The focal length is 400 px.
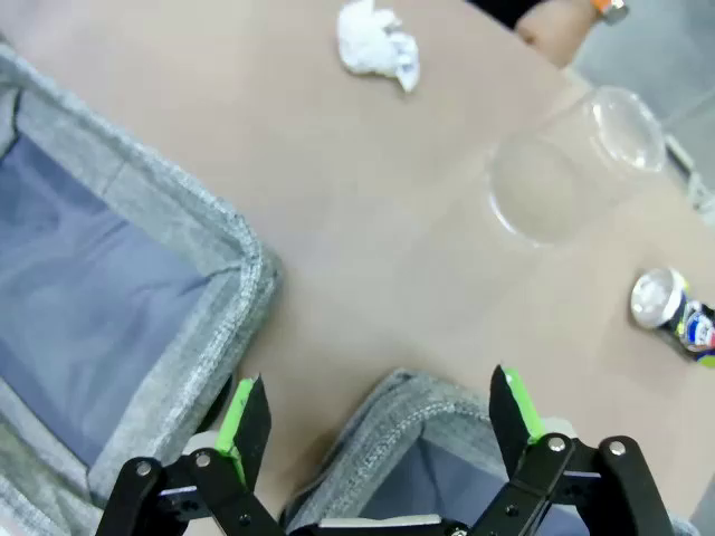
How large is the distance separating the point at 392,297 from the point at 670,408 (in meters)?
0.28

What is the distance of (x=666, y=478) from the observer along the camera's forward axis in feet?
0.87

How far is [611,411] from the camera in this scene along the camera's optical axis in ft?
0.87

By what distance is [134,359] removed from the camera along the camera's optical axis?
8.83 inches

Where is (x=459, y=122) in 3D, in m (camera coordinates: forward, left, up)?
(0.276, -0.076, 0.113)

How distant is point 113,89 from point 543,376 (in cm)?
38.0

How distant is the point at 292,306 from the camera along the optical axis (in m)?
0.25

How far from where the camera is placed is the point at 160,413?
8.58 inches

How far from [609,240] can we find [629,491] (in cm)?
26.6

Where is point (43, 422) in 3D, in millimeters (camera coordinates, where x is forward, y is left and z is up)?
(210, 214, -99)

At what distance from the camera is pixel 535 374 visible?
0.854ft

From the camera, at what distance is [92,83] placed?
9.75 inches

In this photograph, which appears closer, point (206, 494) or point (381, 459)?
point (206, 494)

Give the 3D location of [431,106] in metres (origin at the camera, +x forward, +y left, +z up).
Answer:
(0.275, -0.055, 0.124)

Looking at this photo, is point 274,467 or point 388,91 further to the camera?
point 388,91

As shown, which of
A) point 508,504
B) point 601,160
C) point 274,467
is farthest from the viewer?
point 274,467

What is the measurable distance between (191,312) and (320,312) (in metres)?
0.08

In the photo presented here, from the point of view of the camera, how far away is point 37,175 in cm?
22.9

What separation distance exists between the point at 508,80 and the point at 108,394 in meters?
0.37

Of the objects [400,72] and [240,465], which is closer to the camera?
[240,465]

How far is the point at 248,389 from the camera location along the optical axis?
0.408ft

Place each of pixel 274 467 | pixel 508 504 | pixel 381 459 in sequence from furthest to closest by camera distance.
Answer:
pixel 274 467, pixel 381 459, pixel 508 504

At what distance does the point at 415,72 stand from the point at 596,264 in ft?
0.64
